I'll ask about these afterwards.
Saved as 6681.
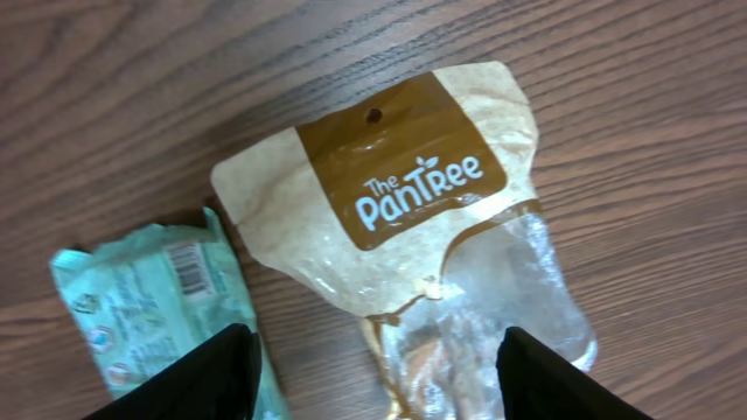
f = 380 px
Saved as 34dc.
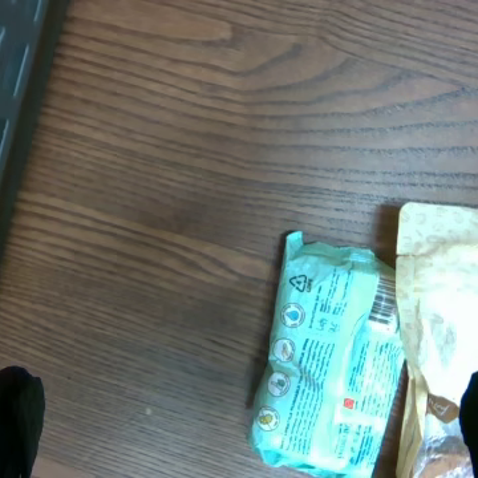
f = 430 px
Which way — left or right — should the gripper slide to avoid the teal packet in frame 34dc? Left.
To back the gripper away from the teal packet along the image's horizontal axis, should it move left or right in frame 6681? Right.
